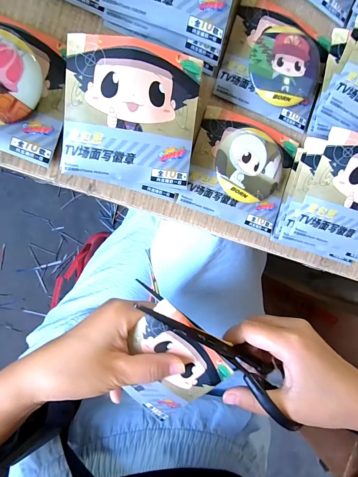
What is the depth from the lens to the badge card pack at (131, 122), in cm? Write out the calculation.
Opposite edges: (132, 37), (132, 189)
Actual span across the view: about 9.7 cm
Apparent span = 189 - 37 = 152 px
Focal length: about 270 px
Depth = focal length * actual span / apparent span = 270 * 9.7 / 152 = 17.2 cm
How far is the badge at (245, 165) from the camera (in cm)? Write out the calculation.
Opposite edges: (248, 127), (248, 203)
Actual span across the view: about 5.9 cm
Apparent span = 203 - 127 = 76 px
Depth = focal length * actual span / apparent span = 270 * 5.9 / 76 = 21.0 cm
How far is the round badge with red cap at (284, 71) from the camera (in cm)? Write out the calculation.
Opposite edges: (284, 25), (285, 108)
Actual span across the view: about 6.4 cm
Apparent span = sqrt((285 - 284)^2 + (108 - 25)^2) = 83 px
Depth = focal length * actual span / apparent span = 270 * 6.4 / 83 = 20.8 cm
